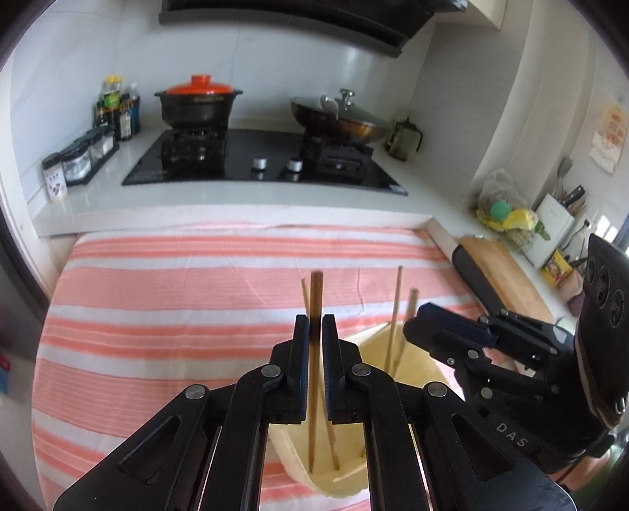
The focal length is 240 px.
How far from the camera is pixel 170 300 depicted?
12.64 inches

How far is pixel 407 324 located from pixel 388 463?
0.362ft

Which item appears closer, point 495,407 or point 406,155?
point 495,407

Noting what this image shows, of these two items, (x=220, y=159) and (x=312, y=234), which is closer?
(x=312, y=234)

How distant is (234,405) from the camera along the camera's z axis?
6.1cm

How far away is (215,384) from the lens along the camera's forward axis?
0.255 m

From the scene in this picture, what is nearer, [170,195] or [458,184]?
[170,195]

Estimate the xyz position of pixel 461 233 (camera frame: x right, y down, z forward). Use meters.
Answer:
(0.412, -0.064, 0.597)

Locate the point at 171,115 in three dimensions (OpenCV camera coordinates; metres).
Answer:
(-0.369, -0.364, 0.479)

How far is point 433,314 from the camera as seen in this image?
142 mm

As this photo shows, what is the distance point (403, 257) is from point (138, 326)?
0.535 metres

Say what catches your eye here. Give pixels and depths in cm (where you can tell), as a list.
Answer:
- pink-and-white striped cloth (176,315): 30.7 cm
- wooden chopstick (314,378)
- cream-yellow utensil holder (419,366): 21.4 cm
- red-lidded pot (198,102): 46.5 cm
- wok (341,120): 55.1 cm
- wooden cutting board (510,283): 45.0 cm

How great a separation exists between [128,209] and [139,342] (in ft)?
0.861

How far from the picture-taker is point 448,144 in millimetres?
769

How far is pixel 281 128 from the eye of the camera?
0.872 m

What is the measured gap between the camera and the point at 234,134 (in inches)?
28.97

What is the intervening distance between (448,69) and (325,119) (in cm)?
66.5

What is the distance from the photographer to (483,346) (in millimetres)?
120
